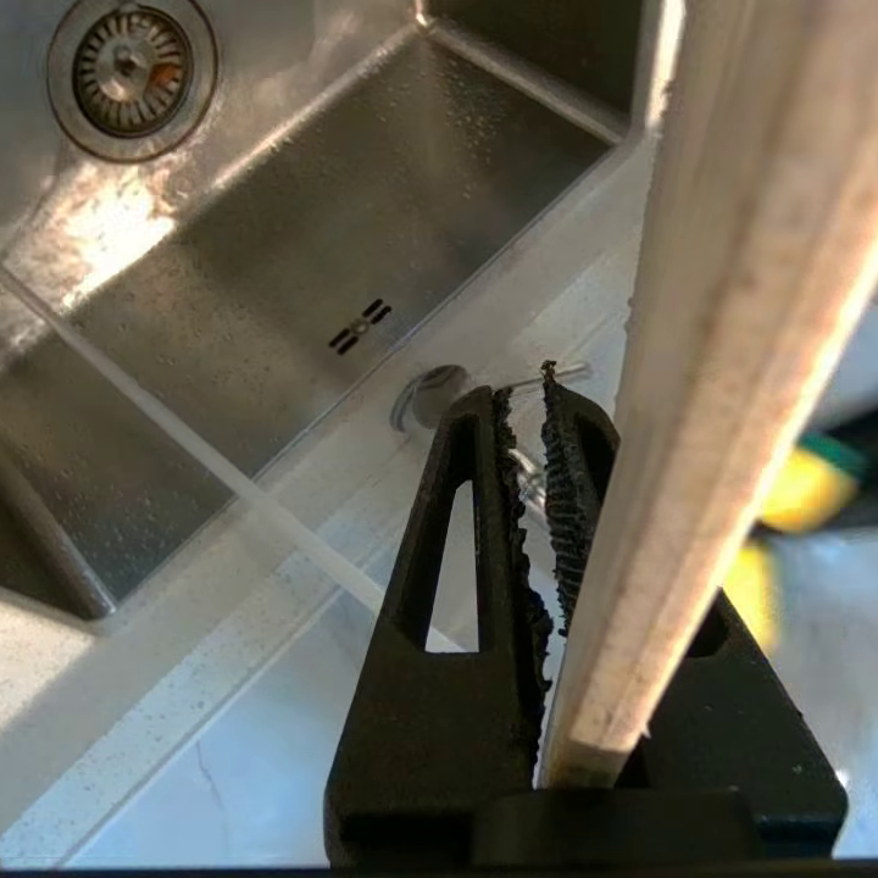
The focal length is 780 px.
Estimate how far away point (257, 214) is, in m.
0.584
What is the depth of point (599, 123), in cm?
58.9
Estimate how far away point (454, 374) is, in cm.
54.9
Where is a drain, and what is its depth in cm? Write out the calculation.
Location: (133, 50)
Edges: (49, 80), (214, 80)
Span in the image = 214 − 49 = 165 px
Actual span ≈ 10.9 cm
Distance = focal length × actual span / span in the image = 780 × 10.9 / 165 = 51.5 cm
